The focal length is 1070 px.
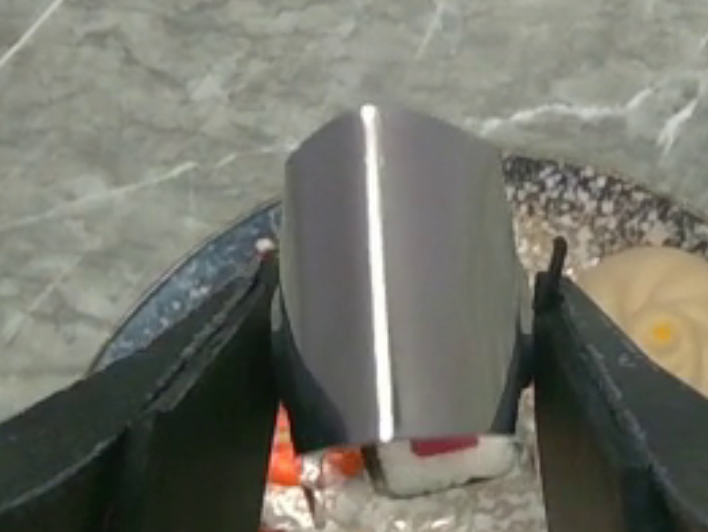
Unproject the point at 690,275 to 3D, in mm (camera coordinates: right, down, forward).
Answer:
(103, 3, 320)

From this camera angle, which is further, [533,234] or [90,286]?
[90,286]

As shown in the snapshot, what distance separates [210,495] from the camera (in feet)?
0.36

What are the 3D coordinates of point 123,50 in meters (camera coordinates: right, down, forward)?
(-0.085, -0.081, 0.398)

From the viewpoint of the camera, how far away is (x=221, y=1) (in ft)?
1.30

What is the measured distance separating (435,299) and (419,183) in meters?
0.01

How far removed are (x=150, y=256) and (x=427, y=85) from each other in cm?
11.5

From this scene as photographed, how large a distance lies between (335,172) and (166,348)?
3.1cm

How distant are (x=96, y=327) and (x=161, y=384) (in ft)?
0.94

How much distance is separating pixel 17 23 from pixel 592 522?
1.201 ft

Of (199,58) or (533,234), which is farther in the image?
(199,58)

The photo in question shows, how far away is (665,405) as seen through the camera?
0.10m

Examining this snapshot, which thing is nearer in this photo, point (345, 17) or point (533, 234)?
point (533, 234)

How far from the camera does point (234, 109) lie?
0.39 meters

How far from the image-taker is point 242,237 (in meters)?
0.36

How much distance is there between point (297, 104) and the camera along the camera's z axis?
38.6 cm

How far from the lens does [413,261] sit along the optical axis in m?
0.13

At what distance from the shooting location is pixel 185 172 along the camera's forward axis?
38.7cm

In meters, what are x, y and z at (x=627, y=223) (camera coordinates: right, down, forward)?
(0.091, -0.014, 0.347)

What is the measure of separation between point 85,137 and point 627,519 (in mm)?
348

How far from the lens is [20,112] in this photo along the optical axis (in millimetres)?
399
